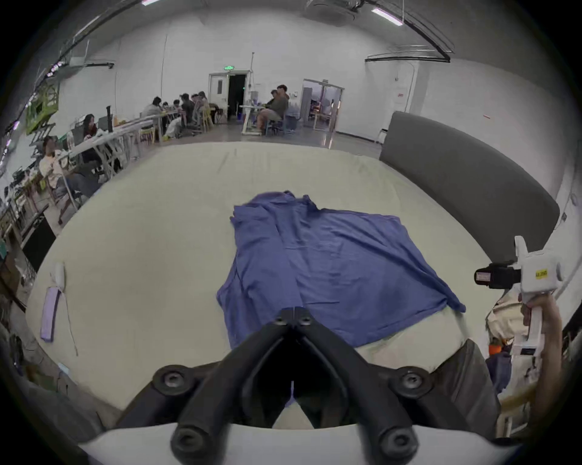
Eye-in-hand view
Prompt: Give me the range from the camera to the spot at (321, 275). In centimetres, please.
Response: 34.5 cm

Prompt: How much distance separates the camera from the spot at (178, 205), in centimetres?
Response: 46.8 cm

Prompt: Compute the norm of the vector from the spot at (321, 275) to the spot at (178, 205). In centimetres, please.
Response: 47.1 cm

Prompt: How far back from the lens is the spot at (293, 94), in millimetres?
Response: 5142 mm

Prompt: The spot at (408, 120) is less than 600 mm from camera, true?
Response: No

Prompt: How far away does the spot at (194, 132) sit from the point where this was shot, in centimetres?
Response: 350.2 cm

